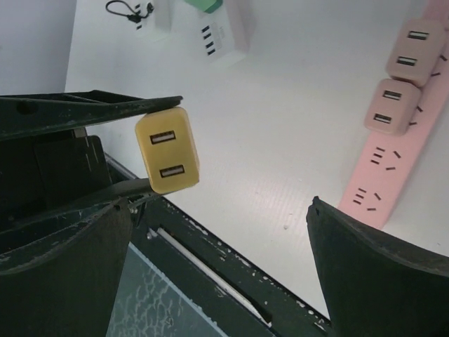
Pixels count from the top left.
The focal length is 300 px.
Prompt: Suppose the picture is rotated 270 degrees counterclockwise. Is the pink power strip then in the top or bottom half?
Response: bottom

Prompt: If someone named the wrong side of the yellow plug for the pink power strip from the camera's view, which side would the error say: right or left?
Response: left

